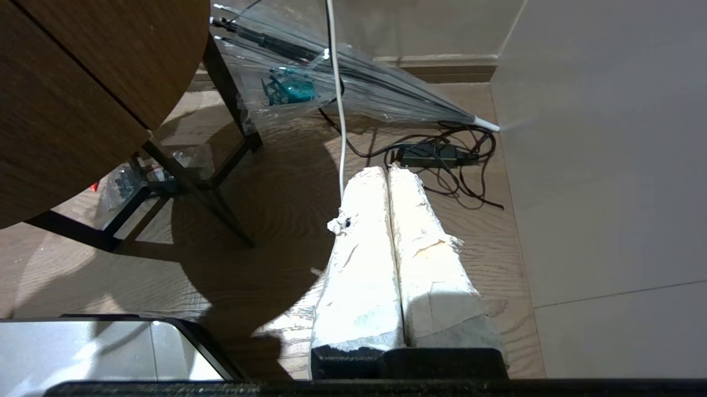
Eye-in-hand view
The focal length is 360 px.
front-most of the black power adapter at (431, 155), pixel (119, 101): Pixel (119, 101).
